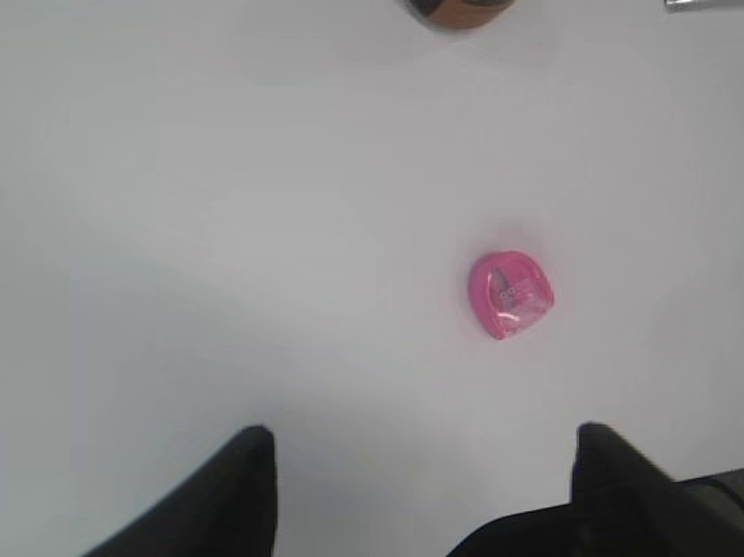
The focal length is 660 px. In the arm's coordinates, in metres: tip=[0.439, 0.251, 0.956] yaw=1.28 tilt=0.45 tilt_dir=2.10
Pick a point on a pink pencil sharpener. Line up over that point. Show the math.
Pink pencil sharpener: pixel (511, 295)
Where the gripper would land: (290, 349)
Error right in the image ≈ 0.104 m
Error up in the image ≈ 0.025 m
Image right, in the arm's axes = (cos(yaw), sin(yaw)) = (cos(1.28), sin(1.28)) = (0.287, 0.958)
Image up, in the arm's axes = (-sin(yaw), cos(yaw)) = (-0.958, 0.287)
Move = error right × image right + error up × image up = 0.104 × (0.287, 0.958) + 0.025 × (-0.958, 0.287) = (0.006, 0.107) m
Target = tip + move = (0.439, 0.251) + (0.006, 0.107) = (0.445, 0.358) m
Distance to move = √(0.006² + 0.107²) = 0.107 m
Already lined up (within 0.02 m)? 0.107 ≥ 0.02, so no
